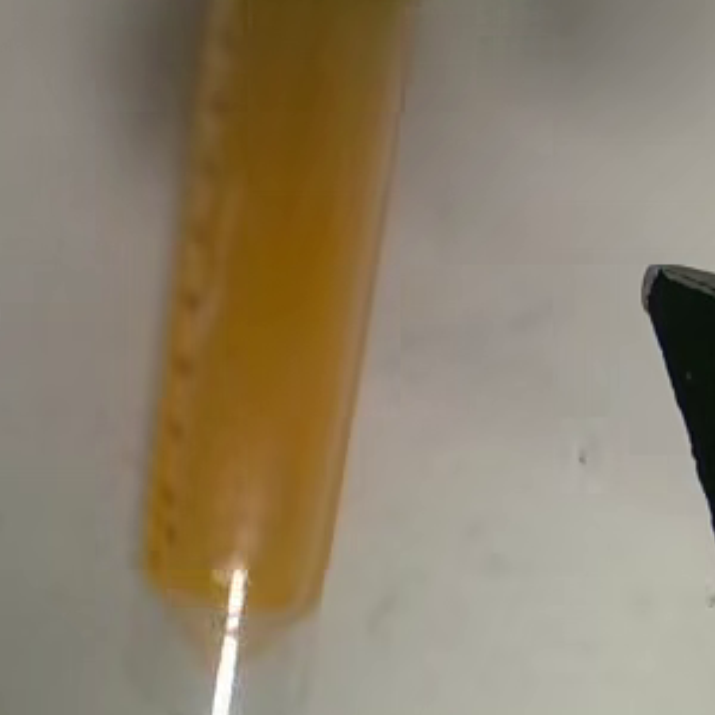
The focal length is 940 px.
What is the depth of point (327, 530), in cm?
14.5
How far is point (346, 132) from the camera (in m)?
0.129
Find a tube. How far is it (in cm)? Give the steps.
Location: (284, 301)
Endpoints: (174, 282), (369, 301)
Size in pixels = sqrt((369 - 174)^2 + (301 - 282)^2) = 196 px
Physical size: about 2.9 cm
Distance from the camera = focal length * physical size / size in pixels = 940 * 2.9 / 196 = 13.9 cm
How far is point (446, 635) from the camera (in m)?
0.152
